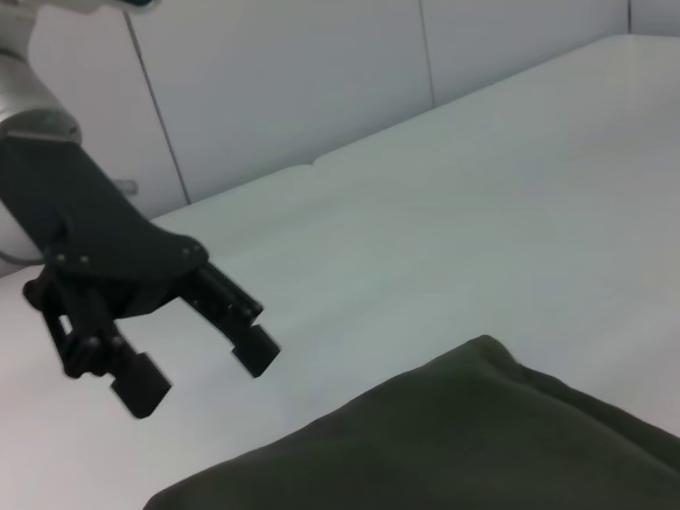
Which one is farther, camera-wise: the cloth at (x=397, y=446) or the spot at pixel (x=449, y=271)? spot at pixel (x=449, y=271)
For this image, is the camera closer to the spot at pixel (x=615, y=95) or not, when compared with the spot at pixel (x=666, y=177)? No.
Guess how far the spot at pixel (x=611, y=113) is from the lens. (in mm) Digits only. 843
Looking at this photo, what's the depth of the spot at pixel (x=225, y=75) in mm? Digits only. 861
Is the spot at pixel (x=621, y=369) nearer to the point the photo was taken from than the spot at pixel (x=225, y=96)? Yes.
